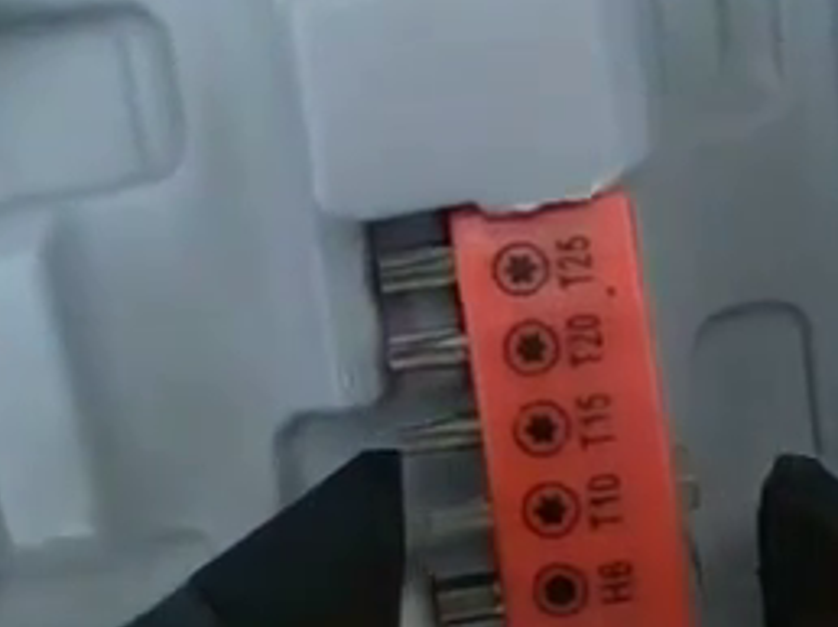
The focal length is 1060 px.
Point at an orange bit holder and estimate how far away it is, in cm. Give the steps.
Position in the image: (592, 547)
Edge pixels: (488, 476), (671, 450)
Apparent span = sqrt((671 - 488)**2 + (476 - 450)**2) = 185 px
Physical span ~ 1.8 cm
Distance = focal length * physical span / apparent span = 1060 * 1.8 / 185 = 10.3 cm
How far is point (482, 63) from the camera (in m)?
0.096
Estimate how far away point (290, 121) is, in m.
0.101
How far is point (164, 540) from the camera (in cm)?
10.7
